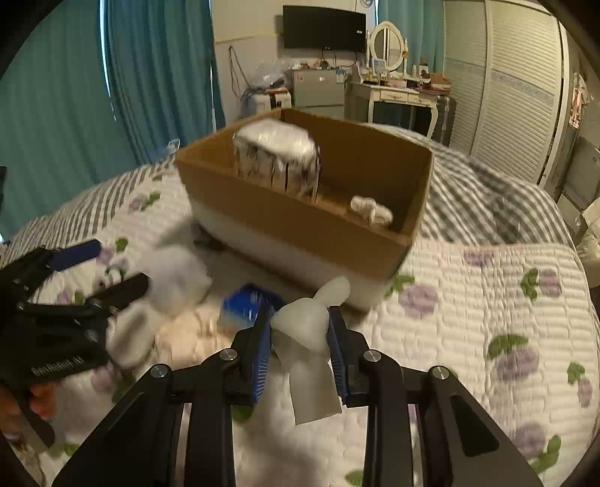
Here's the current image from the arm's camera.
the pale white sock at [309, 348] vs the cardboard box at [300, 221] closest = the pale white sock
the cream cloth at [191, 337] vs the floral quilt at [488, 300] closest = the cream cloth
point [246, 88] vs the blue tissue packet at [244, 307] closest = the blue tissue packet at [244, 307]
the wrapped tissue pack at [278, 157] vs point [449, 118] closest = the wrapped tissue pack at [278, 157]
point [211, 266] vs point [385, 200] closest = point [211, 266]
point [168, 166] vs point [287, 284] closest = point [287, 284]
